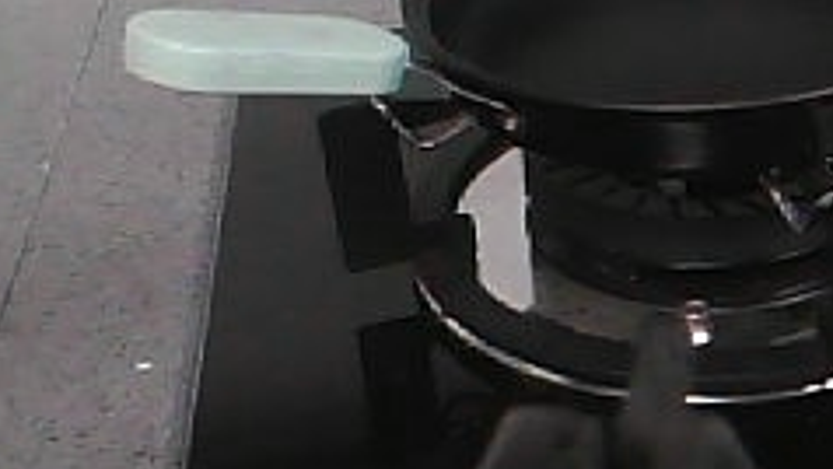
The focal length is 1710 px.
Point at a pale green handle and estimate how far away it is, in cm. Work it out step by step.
Pixel: (236, 54)
Opposite edges: (124, 52), (407, 52)
Apparent size = 407 - 124 = 283 px
Actual size ≈ 6.3 cm
Distance from the camera = focal length * actual size / apparent size = 1710 * 6.3 / 283 = 38.1 cm
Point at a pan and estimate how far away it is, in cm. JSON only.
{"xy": [712, 19], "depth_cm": 50.5}
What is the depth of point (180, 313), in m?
0.495
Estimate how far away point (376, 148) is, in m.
0.455
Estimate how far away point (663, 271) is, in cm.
45.1
